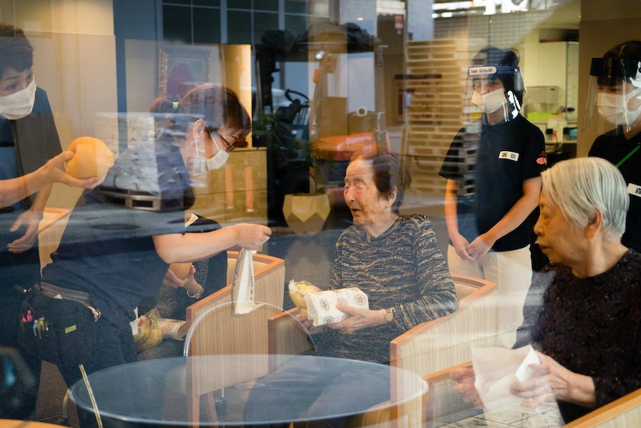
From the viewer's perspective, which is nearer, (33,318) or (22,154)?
(33,318)

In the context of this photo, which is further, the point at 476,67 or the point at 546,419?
the point at 476,67

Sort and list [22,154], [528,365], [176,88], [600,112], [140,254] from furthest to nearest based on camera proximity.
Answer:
[176,88], [22,154], [600,112], [140,254], [528,365]

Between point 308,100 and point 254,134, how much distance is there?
0.87 meters

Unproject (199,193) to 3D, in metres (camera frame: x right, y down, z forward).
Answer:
(-0.99, -0.17, 6.05)

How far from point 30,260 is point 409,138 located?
5.87 meters

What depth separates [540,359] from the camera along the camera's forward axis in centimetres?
169

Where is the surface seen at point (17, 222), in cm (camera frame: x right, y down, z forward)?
(-137, 4, 336)

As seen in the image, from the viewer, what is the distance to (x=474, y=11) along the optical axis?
8.53 m

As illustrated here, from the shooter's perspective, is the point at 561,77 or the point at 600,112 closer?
the point at 600,112

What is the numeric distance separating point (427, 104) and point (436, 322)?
21.8 ft

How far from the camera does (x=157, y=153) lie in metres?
2.54

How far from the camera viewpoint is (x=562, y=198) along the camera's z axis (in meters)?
1.76

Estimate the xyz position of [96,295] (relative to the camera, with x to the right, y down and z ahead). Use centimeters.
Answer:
(-69, 25, 227)

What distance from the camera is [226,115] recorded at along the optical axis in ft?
8.57

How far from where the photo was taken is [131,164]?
2709 millimetres

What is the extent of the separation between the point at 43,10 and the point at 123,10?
2.38ft

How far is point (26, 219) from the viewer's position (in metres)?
3.48

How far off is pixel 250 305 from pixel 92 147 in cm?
140

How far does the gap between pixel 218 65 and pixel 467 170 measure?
3.74m

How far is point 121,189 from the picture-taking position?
259 centimetres

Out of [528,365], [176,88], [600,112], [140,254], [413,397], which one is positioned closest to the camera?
[528,365]

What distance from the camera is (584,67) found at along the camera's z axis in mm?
5738
